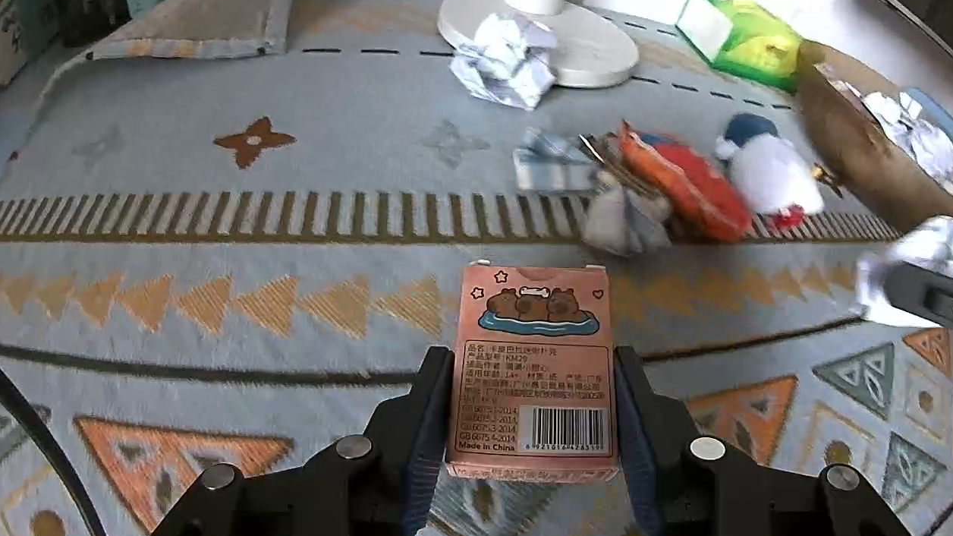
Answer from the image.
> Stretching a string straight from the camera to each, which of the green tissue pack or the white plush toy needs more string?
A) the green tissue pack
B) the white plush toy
A
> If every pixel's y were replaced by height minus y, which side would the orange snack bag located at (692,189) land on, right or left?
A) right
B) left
A
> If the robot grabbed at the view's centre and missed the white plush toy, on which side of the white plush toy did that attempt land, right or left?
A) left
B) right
A
